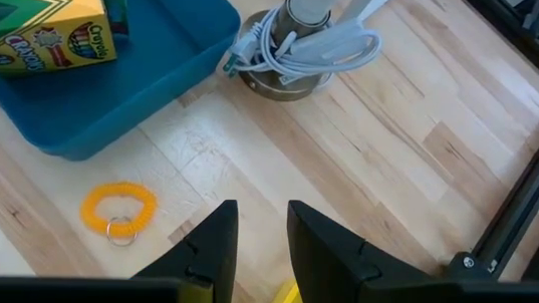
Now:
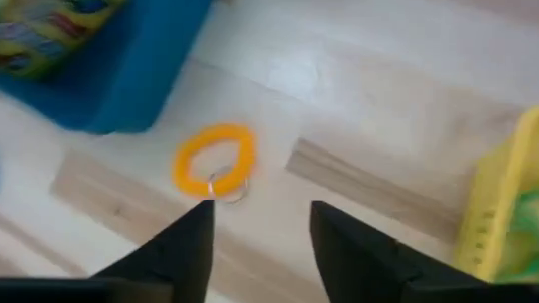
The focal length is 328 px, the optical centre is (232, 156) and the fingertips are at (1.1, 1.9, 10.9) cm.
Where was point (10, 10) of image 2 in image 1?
[27, 31]
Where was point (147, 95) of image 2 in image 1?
[97, 140]
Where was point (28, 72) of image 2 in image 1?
[2, 68]
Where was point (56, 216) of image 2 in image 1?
out of view
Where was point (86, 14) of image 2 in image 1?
[78, 56]
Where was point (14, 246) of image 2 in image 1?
out of view
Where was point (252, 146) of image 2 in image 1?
[152, 211]
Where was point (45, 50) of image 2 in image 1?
[28, 62]
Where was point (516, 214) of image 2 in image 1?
out of view
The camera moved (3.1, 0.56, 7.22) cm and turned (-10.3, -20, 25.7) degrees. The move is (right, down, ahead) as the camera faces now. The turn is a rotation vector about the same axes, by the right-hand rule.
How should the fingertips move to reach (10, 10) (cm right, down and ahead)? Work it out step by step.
Match in image 1: (27, 31)
Lens distortion: small
Without the rotation = (27, 31) rotated by (10.3, 20, -25.7) degrees = (112, 57)
Parallax in x = 112 - 10 = 102 px
Pixels from centre = 112 - 232 = -120 px
Depth = (focal length · move right - pixels from centre · move ahead) / parallax = (328 · 3.1 - (-120) · 7.22) / 102 = (1016.8 - (-866.4)) / 102 = 1883.2 / 102 = 18.5 cm
Right of the camera ≈ -12.7 cm
Down from the camera ≈ -8.4 cm
Offset = (right, down, depth) - fingertips = (-12.7, -8.4, 18.5) - (1.1, 1.9, 10.9) = (-13.8, -10.3, 7.6) cm
Would the fingertips close on that exact spot? no
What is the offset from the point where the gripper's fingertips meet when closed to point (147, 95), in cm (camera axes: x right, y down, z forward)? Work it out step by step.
Match in image 1: (97, 140)
Lens distortion: small
Without the rotation = (97, 140) rotated by (10.3, 20, -25.7) degrees = (208, 117)
Parallax in x = 208 - 147 = 61 px
Pixels from centre = 208 - 232 = -24 px
Depth = (focal length · move right - pixels from centre · move ahead) / parallax = (328 · 3.1 - (-24) · 7.22) / 61 = (1016.8 - (-173.28)) / 61 = 1190.08 / 61 = 19.5 cm
Right of the camera = (x - centre x) · depth / focal length = (147 - 232) · 19.5 / 328 = -5.1 cm
Down from the camera = (y - centre y) · depth / focal length = (95 - 156) · 19.5 / 328 = -3.6 cm
Offset = (right, down, depth) - fingertips = (-5.1, -3.6, 19.5) - (1.1, 1.9, 10.9) = (-6.2, -5.5, 8.6) cm
Would the fingertips close on that exact spot? no
